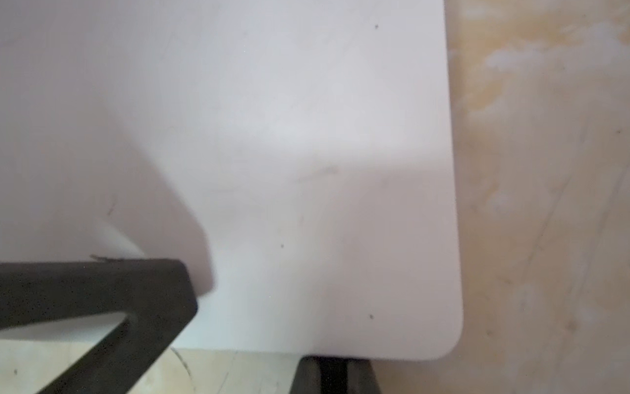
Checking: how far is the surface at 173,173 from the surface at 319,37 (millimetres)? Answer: Around 55 mm.
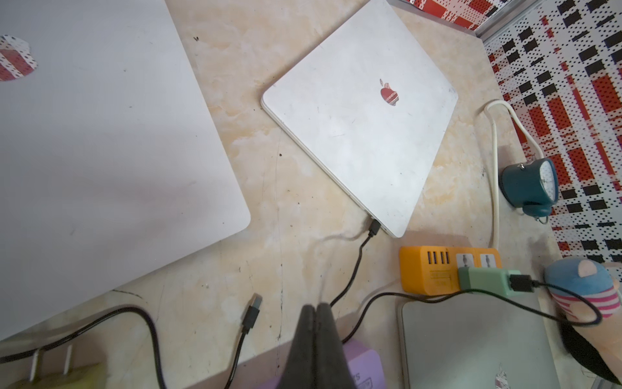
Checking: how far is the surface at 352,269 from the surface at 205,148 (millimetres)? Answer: Around 178 mm.
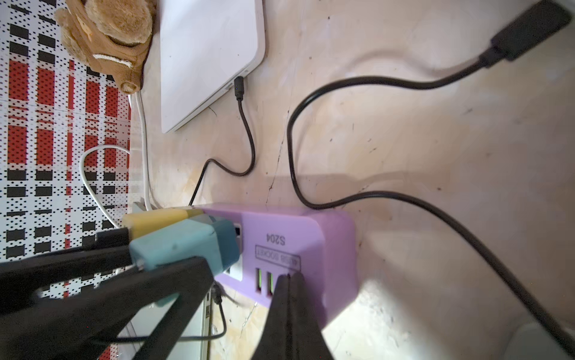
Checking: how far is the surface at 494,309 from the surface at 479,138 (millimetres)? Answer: Around 54 mm.
